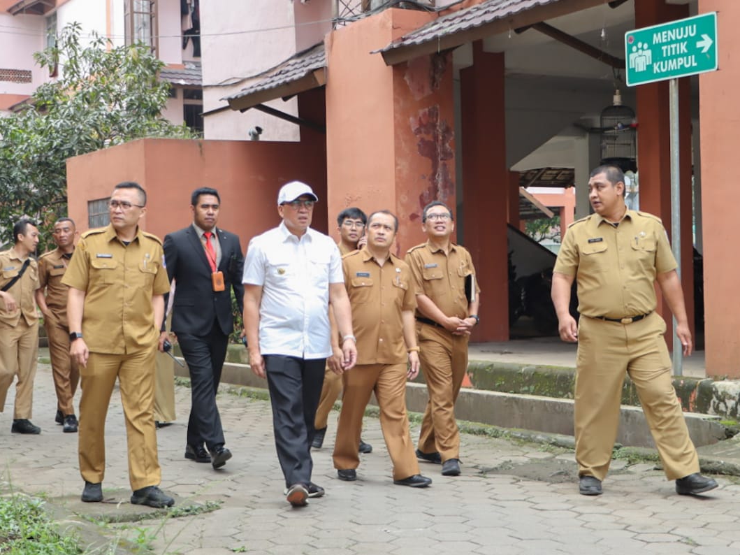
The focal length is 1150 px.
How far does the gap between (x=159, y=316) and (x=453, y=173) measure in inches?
264

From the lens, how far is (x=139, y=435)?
651 centimetres

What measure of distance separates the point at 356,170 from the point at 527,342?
303cm

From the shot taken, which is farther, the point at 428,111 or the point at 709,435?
the point at 428,111

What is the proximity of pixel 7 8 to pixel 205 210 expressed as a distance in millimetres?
31841

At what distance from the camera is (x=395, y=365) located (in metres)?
7.30

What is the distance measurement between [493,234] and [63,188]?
934cm

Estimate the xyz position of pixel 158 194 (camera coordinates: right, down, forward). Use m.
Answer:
(-2.87, -1.12, 15.47)

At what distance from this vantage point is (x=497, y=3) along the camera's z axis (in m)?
11.4

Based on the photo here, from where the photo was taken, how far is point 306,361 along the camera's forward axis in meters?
6.79

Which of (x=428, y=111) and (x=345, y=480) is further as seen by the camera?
(x=428, y=111)

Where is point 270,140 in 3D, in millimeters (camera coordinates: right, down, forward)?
(-1528, -2103, 17568)

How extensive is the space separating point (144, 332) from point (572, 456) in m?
3.26

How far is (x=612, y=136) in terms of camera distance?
12916 mm

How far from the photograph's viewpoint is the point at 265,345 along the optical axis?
6733 mm

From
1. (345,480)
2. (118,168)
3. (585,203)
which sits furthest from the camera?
(585,203)

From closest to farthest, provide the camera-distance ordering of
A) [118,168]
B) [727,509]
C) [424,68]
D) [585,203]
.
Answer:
[727,509], [424,68], [118,168], [585,203]

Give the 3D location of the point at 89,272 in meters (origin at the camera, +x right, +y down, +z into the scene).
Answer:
(-1.65, -0.03, 6.72)

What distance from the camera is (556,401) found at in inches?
353

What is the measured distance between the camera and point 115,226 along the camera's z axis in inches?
268

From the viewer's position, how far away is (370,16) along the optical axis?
42.8 feet

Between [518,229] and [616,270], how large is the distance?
1203 centimetres

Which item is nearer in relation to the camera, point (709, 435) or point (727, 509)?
point (727, 509)
